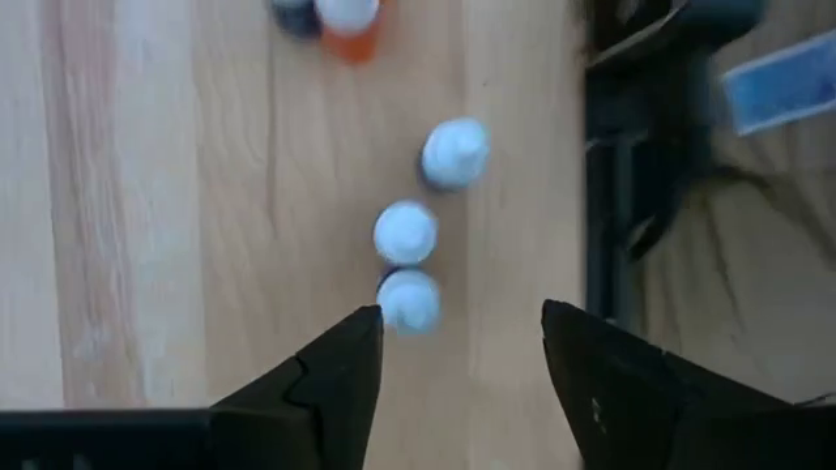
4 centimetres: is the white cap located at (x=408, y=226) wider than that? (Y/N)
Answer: N
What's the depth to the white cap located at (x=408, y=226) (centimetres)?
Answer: 12.1 centimetres
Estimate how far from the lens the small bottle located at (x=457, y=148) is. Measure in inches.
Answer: 4.3 inches
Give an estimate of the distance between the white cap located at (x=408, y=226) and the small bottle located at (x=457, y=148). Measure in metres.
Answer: 0.026 metres
